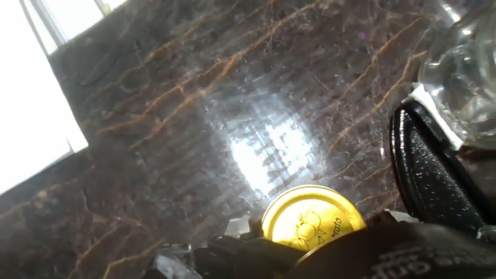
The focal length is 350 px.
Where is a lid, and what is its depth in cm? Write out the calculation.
Pixel: (311, 216)
Edges: (263, 234), (347, 200)
Size in pixels = sqrt((347 - 263)^2 + (234 - 200)^2) = 91 px
True size ≈ 6.0 cm
Distance from the camera = focal length * true size / size in pixels = 350 * 6.0 / 91 = 23.1 cm
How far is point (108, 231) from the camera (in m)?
0.255
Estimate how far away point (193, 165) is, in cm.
25.5
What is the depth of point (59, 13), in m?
0.283
